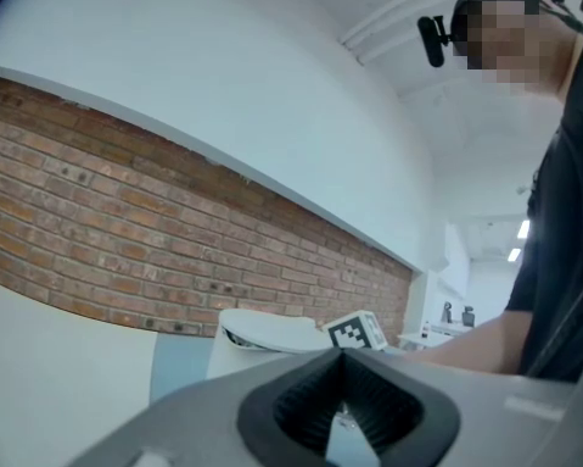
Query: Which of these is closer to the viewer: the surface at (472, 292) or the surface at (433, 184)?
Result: the surface at (433, 184)
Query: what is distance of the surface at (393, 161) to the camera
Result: 1.30 m
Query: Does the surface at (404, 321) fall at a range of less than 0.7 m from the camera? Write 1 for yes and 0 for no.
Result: 0
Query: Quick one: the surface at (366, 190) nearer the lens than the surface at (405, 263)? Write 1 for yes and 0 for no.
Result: 1
